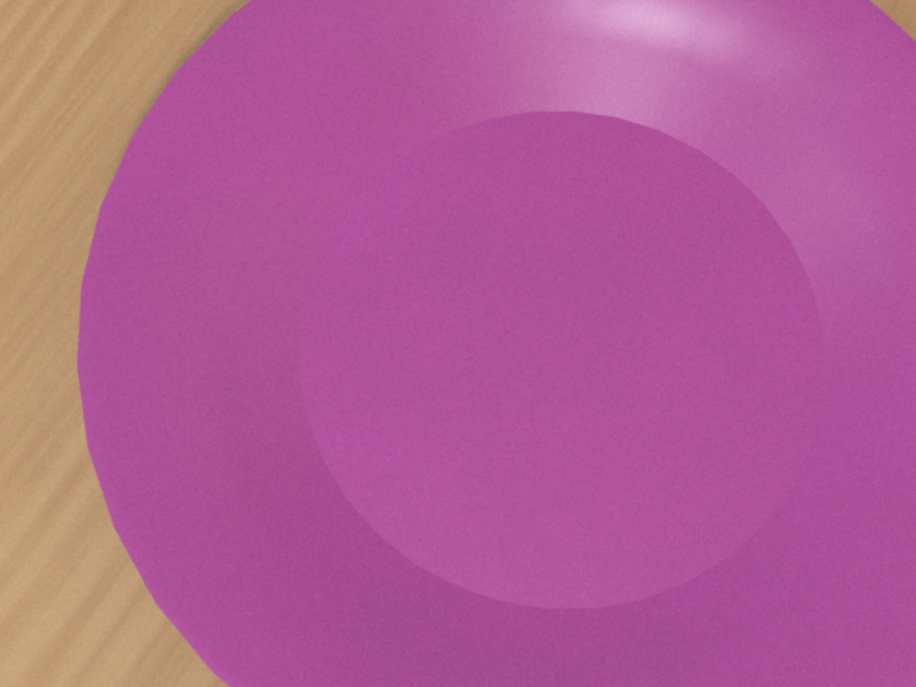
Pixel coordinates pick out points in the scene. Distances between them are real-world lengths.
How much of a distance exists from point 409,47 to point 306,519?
0.098 meters

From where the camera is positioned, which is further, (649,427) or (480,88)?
(480,88)

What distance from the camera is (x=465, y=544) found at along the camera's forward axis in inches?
12.23

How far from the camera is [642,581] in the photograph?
308 millimetres

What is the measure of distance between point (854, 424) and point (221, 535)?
120 mm

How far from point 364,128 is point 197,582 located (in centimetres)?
9.9

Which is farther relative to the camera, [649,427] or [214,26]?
[214,26]

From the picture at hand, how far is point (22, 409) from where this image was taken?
12.71 inches

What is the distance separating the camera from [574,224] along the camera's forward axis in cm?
33.2

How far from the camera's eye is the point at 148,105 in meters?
0.345

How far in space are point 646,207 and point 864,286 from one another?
1.78 inches

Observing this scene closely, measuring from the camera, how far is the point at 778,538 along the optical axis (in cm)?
31.0

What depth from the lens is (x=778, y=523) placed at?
311 mm

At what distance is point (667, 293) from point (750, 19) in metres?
0.058

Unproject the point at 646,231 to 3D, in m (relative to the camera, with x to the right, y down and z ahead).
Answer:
(0.037, -0.022, 0.332)

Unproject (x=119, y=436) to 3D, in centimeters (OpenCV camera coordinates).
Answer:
(-6.1, 1.7, 30.0)

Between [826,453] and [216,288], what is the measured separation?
120mm

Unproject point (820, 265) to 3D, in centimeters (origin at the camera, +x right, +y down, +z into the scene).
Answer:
(7.1, -1.5, 32.8)

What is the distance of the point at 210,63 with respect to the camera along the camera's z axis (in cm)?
32.4

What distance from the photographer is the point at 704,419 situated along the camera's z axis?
319 millimetres
